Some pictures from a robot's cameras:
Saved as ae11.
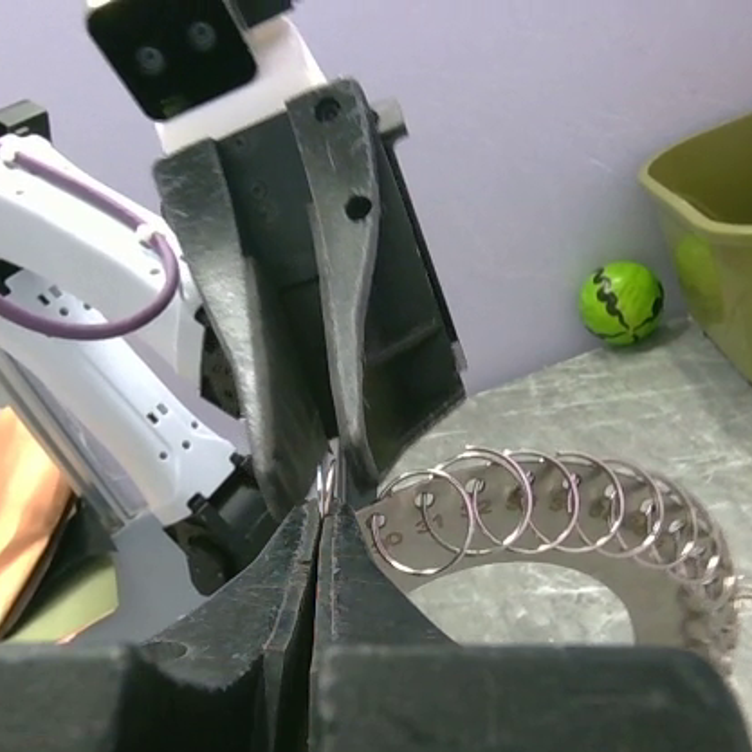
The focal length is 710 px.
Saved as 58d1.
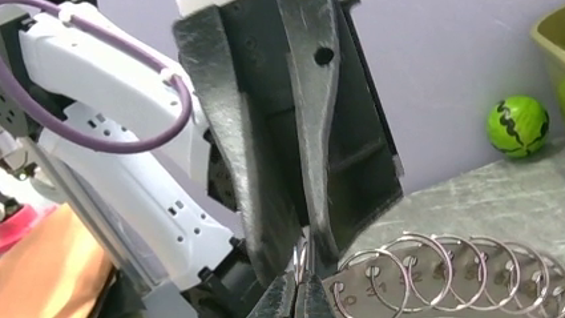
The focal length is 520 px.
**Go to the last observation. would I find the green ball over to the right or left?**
right

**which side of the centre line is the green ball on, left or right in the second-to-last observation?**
right

